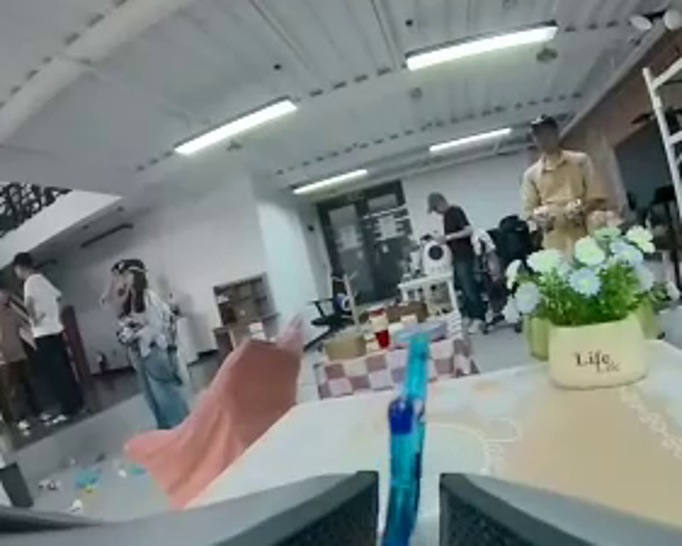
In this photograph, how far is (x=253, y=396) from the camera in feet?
3.839

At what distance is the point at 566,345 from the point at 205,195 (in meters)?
5.245

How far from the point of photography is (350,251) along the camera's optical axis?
488.9 cm

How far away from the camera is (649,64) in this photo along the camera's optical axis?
2.536 meters

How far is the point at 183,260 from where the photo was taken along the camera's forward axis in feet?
16.925

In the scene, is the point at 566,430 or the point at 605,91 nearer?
the point at 566,430

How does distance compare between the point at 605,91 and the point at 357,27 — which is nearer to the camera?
the point at 357,27

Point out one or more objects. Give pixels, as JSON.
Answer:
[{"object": "stick", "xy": [404, 484]}]

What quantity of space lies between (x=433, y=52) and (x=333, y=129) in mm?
2166

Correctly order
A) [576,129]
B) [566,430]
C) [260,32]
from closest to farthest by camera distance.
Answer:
[566,430] → [260,32] → [576,129]

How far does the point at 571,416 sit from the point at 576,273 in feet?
0.510

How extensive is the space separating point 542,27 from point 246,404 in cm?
309.1

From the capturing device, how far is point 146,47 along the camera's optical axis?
2.384 m

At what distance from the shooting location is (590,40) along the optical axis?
2886mm

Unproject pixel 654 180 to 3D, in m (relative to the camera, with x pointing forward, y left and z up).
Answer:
(2.565, -2.825, 0.916)

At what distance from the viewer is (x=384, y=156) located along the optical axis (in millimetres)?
4716

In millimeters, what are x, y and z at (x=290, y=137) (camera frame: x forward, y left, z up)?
(4464, 655, 1673)

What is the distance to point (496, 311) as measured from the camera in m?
3.851
